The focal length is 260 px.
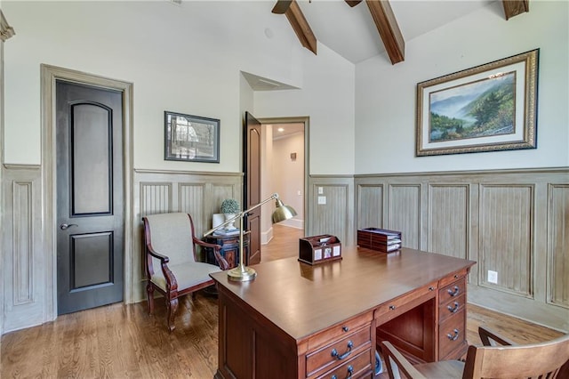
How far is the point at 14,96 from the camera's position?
2.30 metres

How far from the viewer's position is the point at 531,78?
2510 millimetres

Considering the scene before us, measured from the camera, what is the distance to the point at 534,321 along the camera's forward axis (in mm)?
2518

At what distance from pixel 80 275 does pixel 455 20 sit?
4930 millimetres

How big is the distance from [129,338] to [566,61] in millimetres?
4476

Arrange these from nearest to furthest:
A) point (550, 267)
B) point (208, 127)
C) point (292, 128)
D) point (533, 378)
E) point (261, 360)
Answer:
point (533, 378) < point (261, 360) < point (550, 267) < point (208, 127) < point (292, 128)

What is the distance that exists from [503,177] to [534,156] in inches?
12.0

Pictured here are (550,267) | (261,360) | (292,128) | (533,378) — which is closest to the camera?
(533,378)

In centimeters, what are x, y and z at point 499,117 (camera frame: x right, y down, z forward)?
(220, -73, 272)

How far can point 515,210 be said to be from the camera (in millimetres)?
2646

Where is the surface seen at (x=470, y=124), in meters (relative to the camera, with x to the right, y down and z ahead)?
(2.06, -0.71, 2.93)

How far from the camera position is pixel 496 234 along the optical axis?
2775 millimetres

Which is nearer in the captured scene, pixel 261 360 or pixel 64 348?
pixel 261 360

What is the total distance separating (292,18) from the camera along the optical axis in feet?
12.9

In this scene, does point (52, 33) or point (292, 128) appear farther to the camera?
point (292, 128)

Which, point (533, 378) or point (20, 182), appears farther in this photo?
point (20, 182)

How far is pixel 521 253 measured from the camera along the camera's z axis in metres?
2.62

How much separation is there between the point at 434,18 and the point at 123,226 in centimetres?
428

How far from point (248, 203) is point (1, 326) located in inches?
105

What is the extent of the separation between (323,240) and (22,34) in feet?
10.3

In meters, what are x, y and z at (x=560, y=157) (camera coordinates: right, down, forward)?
(2.48, -0.28, 2.38)

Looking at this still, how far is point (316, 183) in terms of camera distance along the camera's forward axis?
4.30 metres

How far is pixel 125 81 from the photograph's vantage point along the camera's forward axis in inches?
111
